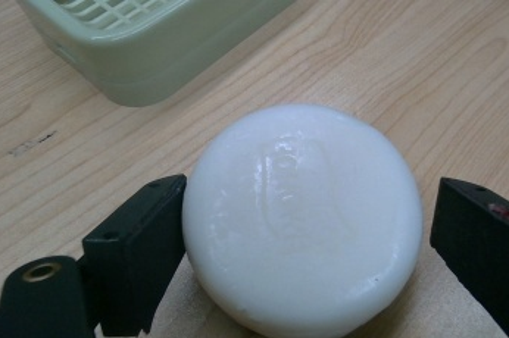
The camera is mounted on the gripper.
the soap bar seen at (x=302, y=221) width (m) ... 0.06
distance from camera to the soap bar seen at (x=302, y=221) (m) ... 0.08
